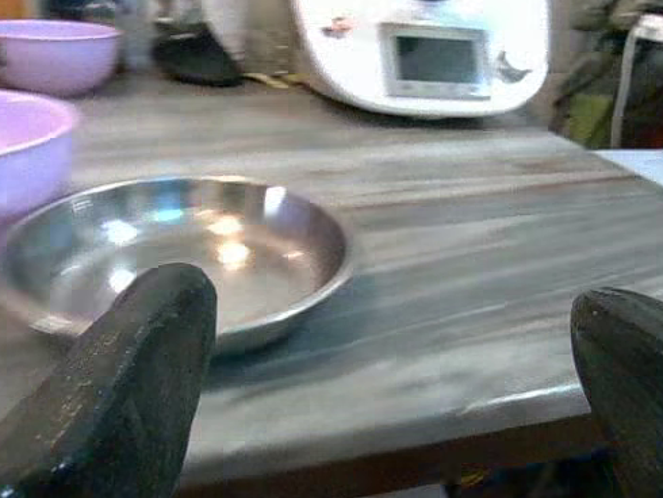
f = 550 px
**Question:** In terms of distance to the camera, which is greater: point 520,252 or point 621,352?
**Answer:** point 520,252

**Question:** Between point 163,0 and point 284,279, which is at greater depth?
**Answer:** point 163,0

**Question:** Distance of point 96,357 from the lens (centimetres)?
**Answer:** 6.8 cm

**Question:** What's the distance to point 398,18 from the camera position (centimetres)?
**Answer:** 57.6 cm

